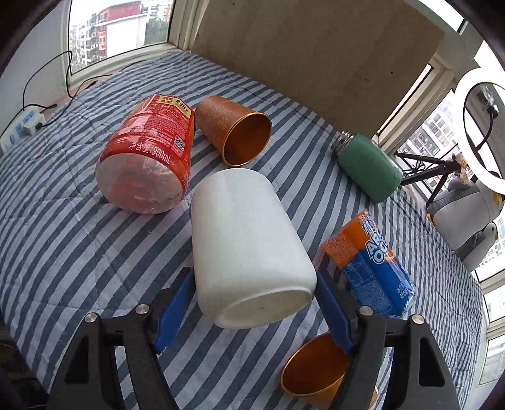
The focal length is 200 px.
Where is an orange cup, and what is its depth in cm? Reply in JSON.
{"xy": [239, 131], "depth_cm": 23.2}
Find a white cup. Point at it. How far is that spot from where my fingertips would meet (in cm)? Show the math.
Where the fingertips would meet: pixel (255, 272), depth ≈ 12.9 cm
White cup: pixel (255, 273), depth ≈ 8.5 cm
Ahead = object depth − fingertip depth = 8.5 − 12.9 = -4.4 cm
Right of the fingertips ≈ 0.0 cm
Down from the fingertips ≈ -1.2 cm
Distance = √(ahead² + right² + down²) = √((-4.4)² + 0.0² + (-1.2)²) = 4.6 cm
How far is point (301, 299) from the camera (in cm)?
9.7
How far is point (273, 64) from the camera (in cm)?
34.9
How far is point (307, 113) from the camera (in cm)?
34.9
